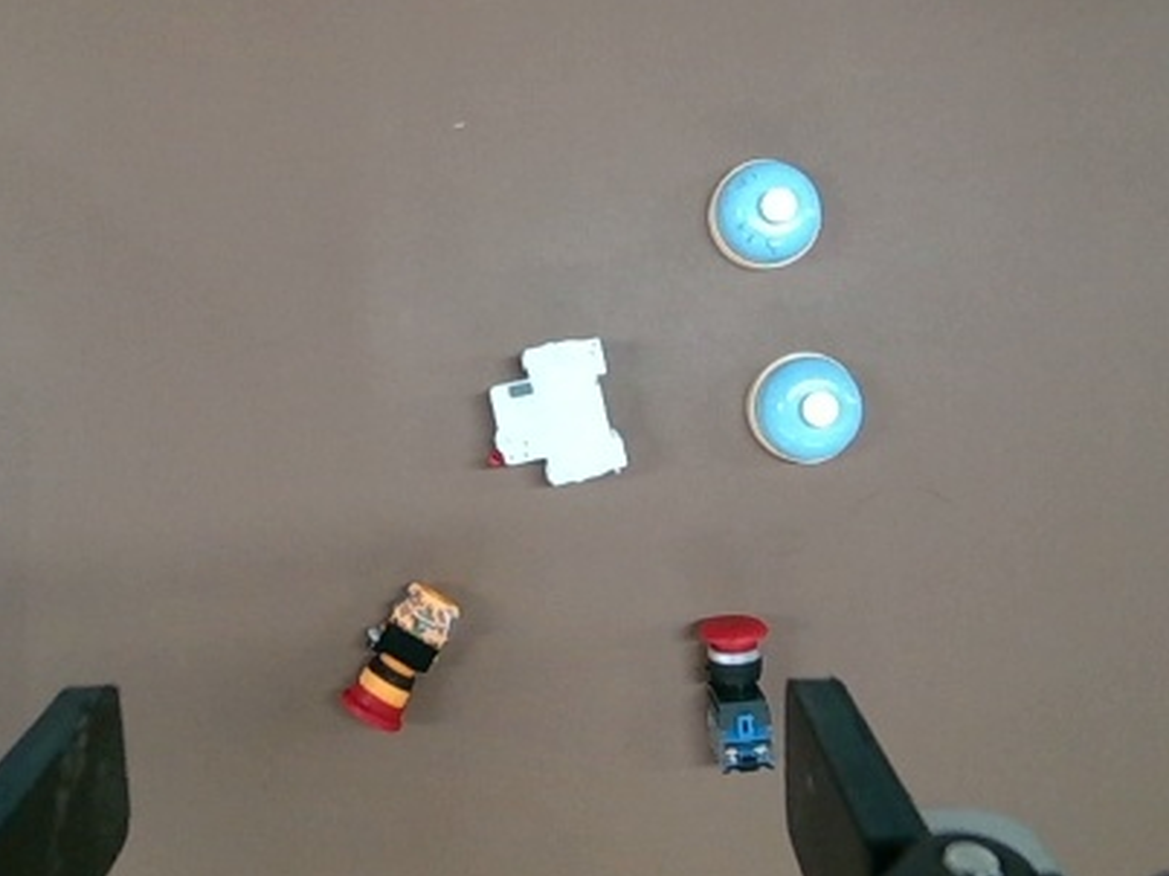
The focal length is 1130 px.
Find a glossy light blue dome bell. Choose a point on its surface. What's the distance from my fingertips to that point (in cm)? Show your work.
Where the fingertips would meet: at (455, 703), depth: about 16.4 cm
Glossy light blue dome bell: at (764, 210), depth: about 63.1 cm
Forward = object depth - fingertip depth = 63.1 - 16.4 = 46.7 cm
Right of the fingertips: about 14.3 cm
Down from the fingertips: about -10.7 cm
Distance = sqrt(forward^2 + right^2 + down^2) = sqrt(46.7^2 + 14.3^2 + (-10.7)^2) = 50.0 cm
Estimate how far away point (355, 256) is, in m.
0.66
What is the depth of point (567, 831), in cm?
63.5
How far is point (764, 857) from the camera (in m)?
0.63
